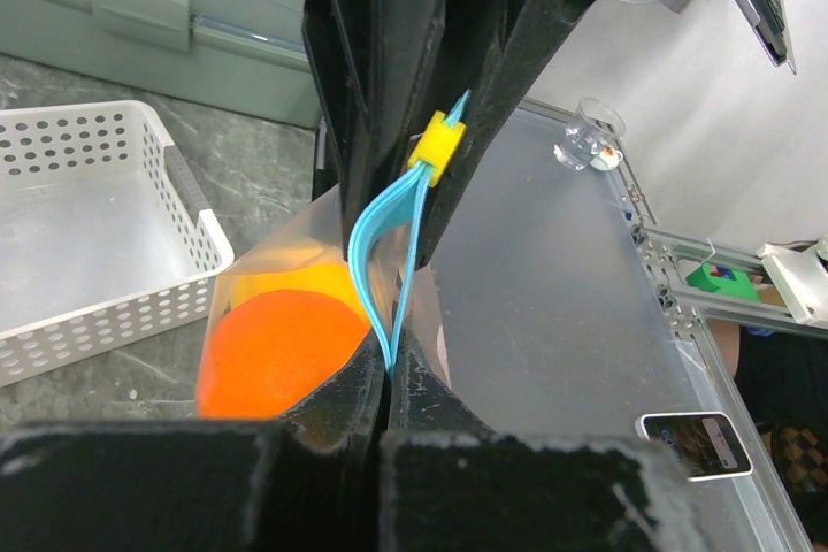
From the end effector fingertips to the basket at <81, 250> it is 0.421 m.
